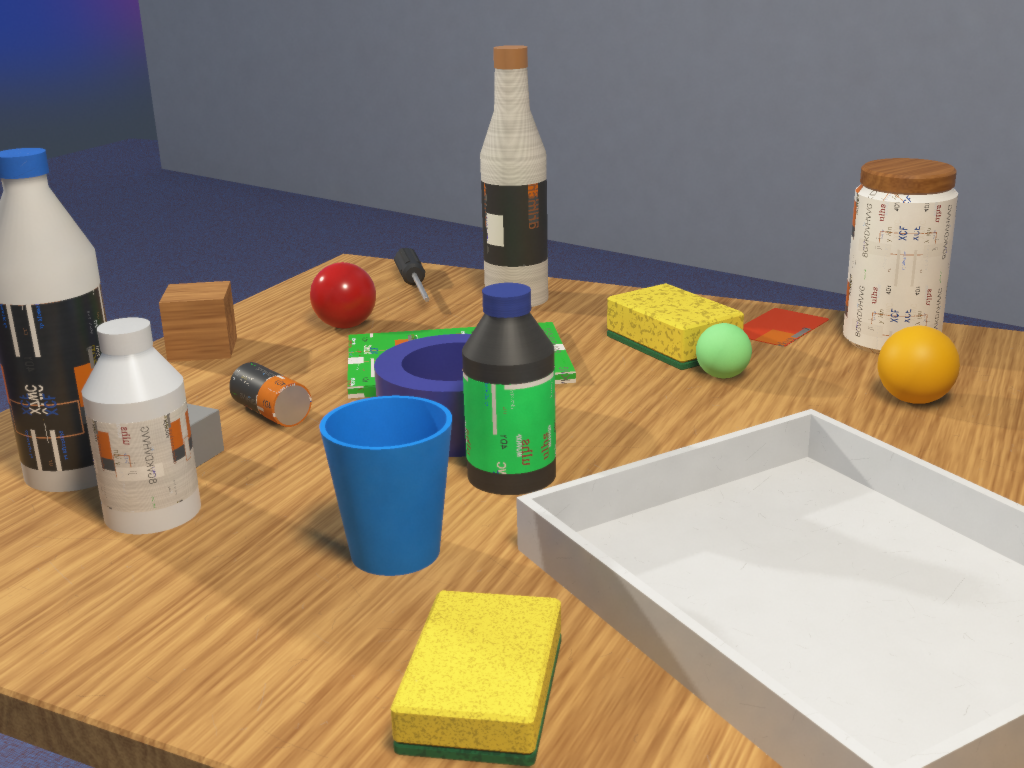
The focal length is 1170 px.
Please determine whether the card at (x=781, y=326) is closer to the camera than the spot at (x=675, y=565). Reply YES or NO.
NO
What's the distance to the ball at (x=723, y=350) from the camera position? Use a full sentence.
The camera is separated from the ball at (x=723, y=350) by 89 cm.
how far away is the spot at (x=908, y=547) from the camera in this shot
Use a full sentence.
Measured from the camera, the spot at (x=908, y=547) is 66 cm away.
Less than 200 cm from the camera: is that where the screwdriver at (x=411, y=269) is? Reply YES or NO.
YES
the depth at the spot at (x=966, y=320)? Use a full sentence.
The distance from the camera to the spot at (x=966, y=320) comes out to 355 cm.
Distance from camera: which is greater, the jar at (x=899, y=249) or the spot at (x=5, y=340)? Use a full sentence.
Of the pair the jar at (x=899, y=249) and the spot at (x=5, y=340), the one farther out is the jar at (x=899, y=249).
